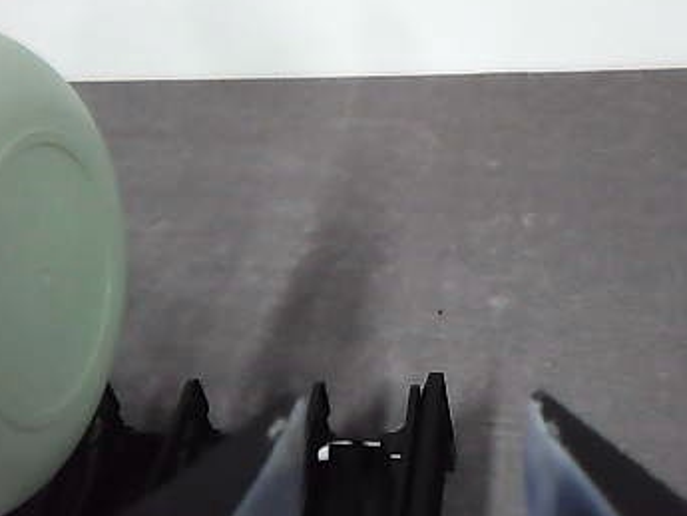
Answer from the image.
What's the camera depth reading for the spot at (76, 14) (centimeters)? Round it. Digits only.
84
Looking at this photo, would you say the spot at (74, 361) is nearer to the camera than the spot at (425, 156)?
yes
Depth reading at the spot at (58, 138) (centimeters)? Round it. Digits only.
39
